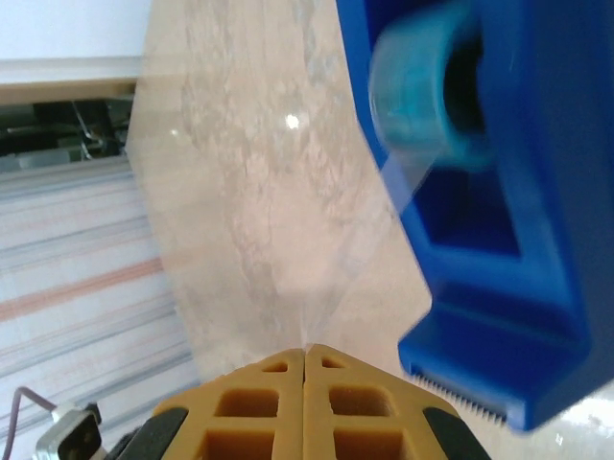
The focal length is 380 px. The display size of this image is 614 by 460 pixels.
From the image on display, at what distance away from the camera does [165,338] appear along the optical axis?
0.868 metres

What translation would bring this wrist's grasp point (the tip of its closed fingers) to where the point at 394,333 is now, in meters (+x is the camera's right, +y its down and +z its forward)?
(0.055, 0.032, 0.140)

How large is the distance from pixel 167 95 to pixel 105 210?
475 mm

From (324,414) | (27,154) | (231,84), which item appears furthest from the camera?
(27,154)

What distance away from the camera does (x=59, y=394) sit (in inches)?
29.69

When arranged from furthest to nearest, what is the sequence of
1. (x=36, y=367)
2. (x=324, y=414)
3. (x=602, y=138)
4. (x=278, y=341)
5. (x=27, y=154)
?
1. (x=27, y=154)
2. (x=36, y=367)
3. (x=278, y=341)
4. (x=602, y=138)
5. (x=324, y=414)

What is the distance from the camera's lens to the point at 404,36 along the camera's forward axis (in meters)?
0.085

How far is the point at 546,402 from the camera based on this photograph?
0.310 feet

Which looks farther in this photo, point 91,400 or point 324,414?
point 91,400

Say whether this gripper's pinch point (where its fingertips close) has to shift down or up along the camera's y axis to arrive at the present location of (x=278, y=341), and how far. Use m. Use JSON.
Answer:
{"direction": "down", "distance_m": 0.086}

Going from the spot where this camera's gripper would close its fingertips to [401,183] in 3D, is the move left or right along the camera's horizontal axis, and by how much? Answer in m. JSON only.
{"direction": "right", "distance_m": 0.027}

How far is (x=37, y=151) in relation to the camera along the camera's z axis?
11.335 ft

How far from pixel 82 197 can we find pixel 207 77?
620 mm

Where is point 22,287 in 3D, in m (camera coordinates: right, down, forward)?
(-0.569, 0.120, 0.755)

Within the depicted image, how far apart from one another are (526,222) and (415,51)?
0.158 ft

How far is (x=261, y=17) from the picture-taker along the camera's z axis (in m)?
0.264

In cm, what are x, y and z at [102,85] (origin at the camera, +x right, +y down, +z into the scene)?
(-36.5, -25.6, 67.5)

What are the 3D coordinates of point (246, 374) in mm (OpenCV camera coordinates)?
(-12, 29, 76)

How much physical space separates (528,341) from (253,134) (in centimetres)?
26.3

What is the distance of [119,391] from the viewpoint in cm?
80.6

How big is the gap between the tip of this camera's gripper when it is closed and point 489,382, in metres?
0.050

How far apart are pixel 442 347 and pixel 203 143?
0.369 metres

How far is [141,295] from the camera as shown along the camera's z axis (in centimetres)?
86.0

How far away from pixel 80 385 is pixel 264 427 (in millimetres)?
898

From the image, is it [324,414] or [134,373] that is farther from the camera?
[134,373]

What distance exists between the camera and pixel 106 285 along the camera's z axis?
83.1 centimetres
